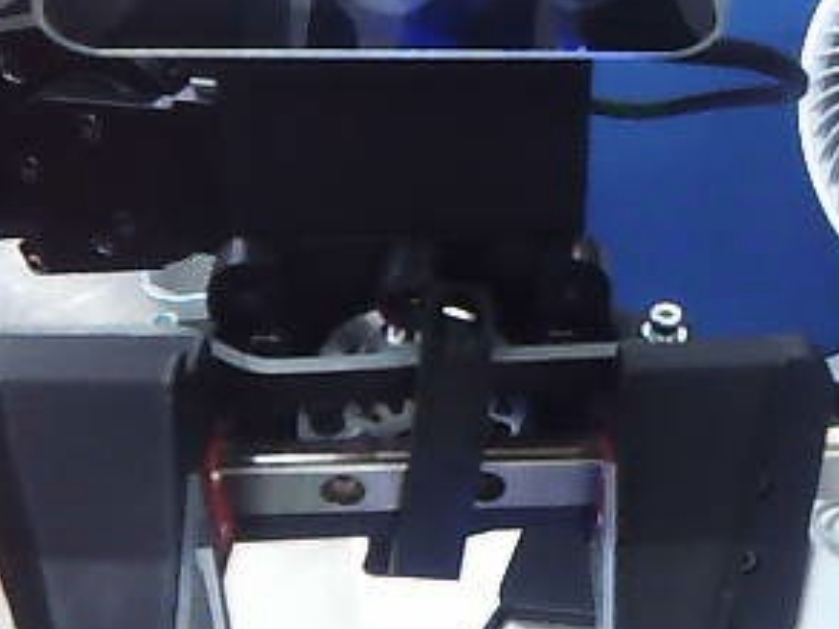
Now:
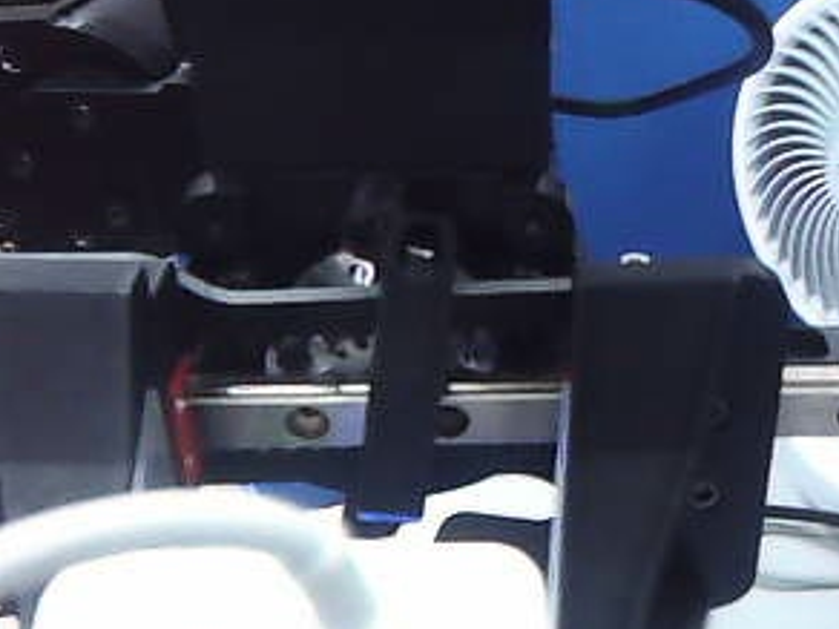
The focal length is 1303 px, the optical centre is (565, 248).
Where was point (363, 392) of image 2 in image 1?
moved
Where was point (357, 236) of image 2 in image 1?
moved
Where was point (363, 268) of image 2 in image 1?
moved
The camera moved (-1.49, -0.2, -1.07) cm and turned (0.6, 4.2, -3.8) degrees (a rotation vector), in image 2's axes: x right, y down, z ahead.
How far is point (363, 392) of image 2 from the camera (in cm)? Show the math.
Same point in image 1: it moved, so can't triangulate
Depth by eye ≈ 18.5 cm
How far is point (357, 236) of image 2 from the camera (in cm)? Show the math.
Same point in image 1: it moved, so can't triangulate
Depth by eye ≈ 18.9 cm
